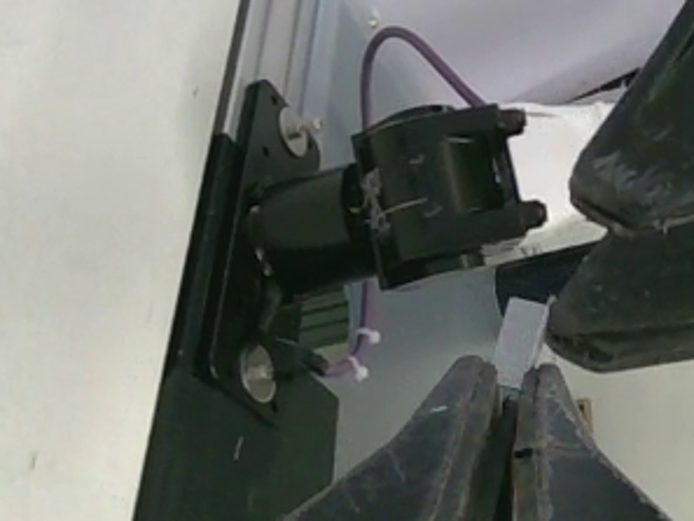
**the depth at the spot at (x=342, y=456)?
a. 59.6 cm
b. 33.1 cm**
a. 59.6 cm

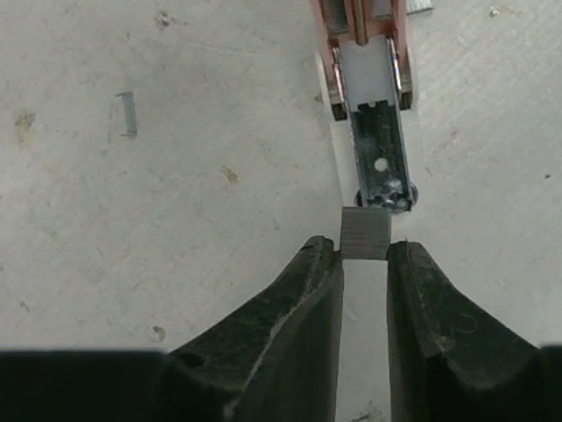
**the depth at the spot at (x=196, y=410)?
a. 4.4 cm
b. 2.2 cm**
a. 4.4 cm

